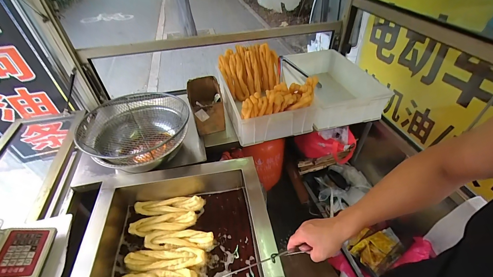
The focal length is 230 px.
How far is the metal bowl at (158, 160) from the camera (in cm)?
92.0
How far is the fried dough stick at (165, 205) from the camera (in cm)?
86.6
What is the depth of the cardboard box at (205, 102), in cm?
108.5
